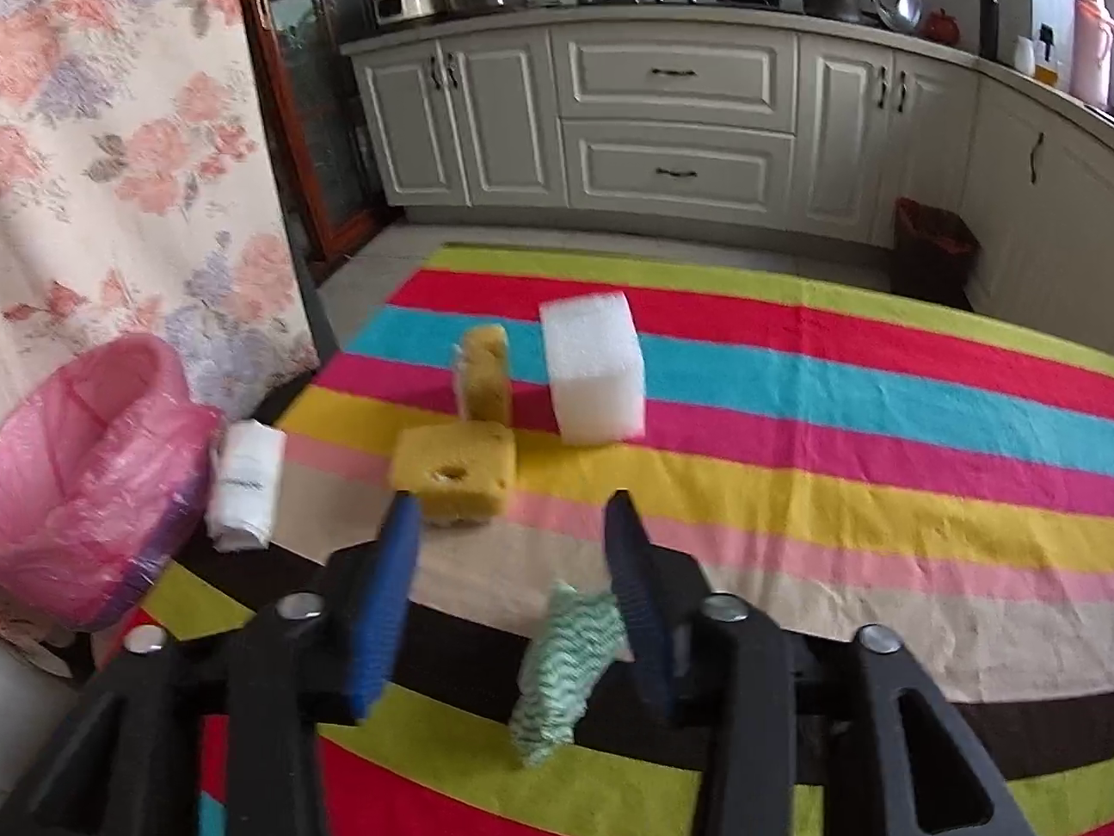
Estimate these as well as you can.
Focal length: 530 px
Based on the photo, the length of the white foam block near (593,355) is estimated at 8.6 centimeters.
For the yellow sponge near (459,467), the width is 6.8 centimeters.
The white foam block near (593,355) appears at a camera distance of 28.3 centimeters.
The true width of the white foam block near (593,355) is 5.1 centimeters.
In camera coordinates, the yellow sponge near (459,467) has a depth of 28.4 centimeters.
